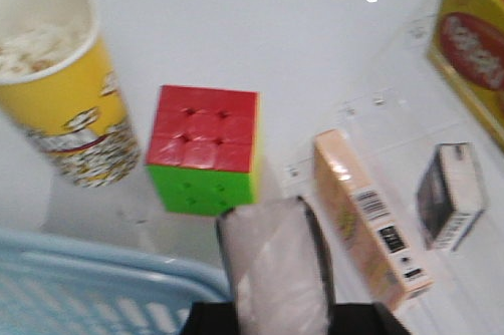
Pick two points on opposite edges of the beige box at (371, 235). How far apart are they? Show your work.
Actual span ≈ 15.4 cm
Endpoints: (314, 138), (408, 298)
Apparent span = √((408 − 314)² + (298 − 138)²) = 186 px
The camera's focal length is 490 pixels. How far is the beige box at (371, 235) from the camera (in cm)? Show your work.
Distance = focal length × actual span ÷ apparent span = 490 × 15.4 ÷ 186 = 40.6 cm
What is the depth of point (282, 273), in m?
0.106
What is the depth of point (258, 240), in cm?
11.0
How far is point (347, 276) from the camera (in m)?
0.456
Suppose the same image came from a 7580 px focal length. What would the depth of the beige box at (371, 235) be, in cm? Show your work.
Distance = focal length × actual span ÷ apparent span = 7580 × 15.4 ÷ 186 = 627.6 cm
